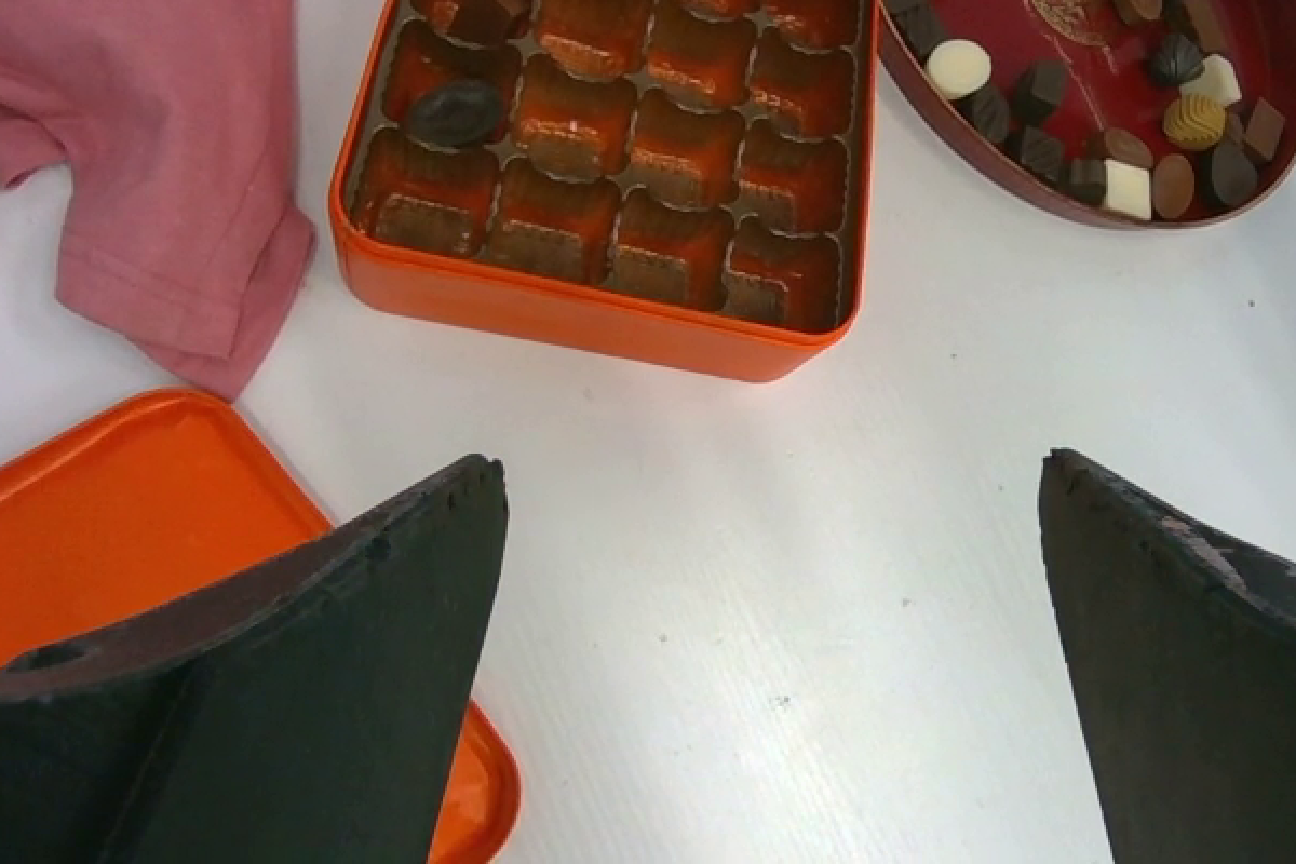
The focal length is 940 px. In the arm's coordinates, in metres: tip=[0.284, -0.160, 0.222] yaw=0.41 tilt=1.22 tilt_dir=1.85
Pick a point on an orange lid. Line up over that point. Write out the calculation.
Orange lid: at (152, 502)
Spot straight below the gripper: (580, 574)
Gap right in the image ~ -0.137 m
Gap up in the image ~ 0.018 m
Image right, in the arm's axes = (cos(yaw), sin(yaw)) = (cos(0.41), sin(0.41)) = (0.917, 0.399)
Image up, in the arm's axes = (-sin(yaw), cos(yaw)) = (-0.399, 0.917)
Move = gap right * image right + gap up * image up = -0.137 * (0.917, 0.399) + 0.018 * (-0.399, 0.917) = (-0.133, -0.038) m
New position = tip + move = (0.284, -0.160) + (-0.133, -0.038) = (0.151, -0.198) m
Distance to move = sqrt((-0.133)**2 + (-0.038)**2) = 0.138 m
Lined up to begin with (within 0.02 m)? 0.138 >= 0.02, so no
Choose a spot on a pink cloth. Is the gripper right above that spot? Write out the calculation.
Pink cloth: at (76, 9)
Spot straight below the gripper: (580, 574)
Gap right in the image ~ -0.169 m
Gap up in the image ~ 0.158 m
Image right, in the arm's axes = (cos(yaw), sin(yaw)) = (cos(0.41), sin(0.41)) = (0.917, 0.399)
Image up, in the arm's axes = (-sin(yaw), cos(yaw)) = (-0.399, 0.917)
Move = gap right * image right + gap up * image up = -0.169 * (0.917, 0.399) + 0.158 * (-0.399, 0.917) = (-0.218, 0.077) m
New position = tip + move = (0.284, -0.160) + (-0.218, 0.077) = (0.066, -0.083) m
Distance to move = sqrt((-0.218)**2 + 0.077**2) = 0.231 m
Lined up (within 0.02 m)? 0.231 >= 0.02, so no
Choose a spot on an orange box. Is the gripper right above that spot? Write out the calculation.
Orange box: at (642, 232)
Spot straight below the gripper: (580, 574)
Gap right in the image ~ 0.013 m
Gap up in the image ~ 0.124 m
Image right, in the arm's axes = (cos(yaw), sin(yaw)) = (cos(0.41), sin(0.41)) = (0.917, 0.399)
Image up, in the arm's axes = (-sin(yaw), cos(yaw)) = (-0.399, 0.917)
Move = gap right * image right + gap up * image up = 0.013 * (0.917, 0.399) + 0.124 * (-0.399, 0.917) = (-0.038, 0.119) m
New position = tip + move = (0.284, -0.160) + (-0.038, 0.119) = (0.246, -0.041) m
Distance to move = sqrt((-0.038)**2 + 0.119**2) = 0.125 m
Lined up (within 0.02 m)? 0.125 >= 0.02, so no
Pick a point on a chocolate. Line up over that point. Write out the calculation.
Chocolate: at (452, 119)
Spot straight below the gripper: (580, 574)
Gap right in the image ~ -0.059 m
Gap up in the image ~ 0.154 m
Image right, in the arm's axes = (cos(yaw), sin(yaw)) = (cos(0.41), sin(0.41)) = (0.917, 0.399)
Image up, in the arm's axes = (-sin(yaw), cos(yaw)) = (-0.399, 0.917)
Move = gap right * image right + gap up * image up = -0.059 * (0.917, 0.399) + 0.154 * (-0.399, 0.917) = (-0.116, 0.118) m
New position = tip + move = (0.284, -0.160) + (-0.116, 0.118) = (0.168, -0.042) m
Distance to move = sqrt((-0.116)**2 + 0.118**2) = 0.165 m
Lined up to begin with (within 0.02 m)? 0.165 >= 0.02, so no
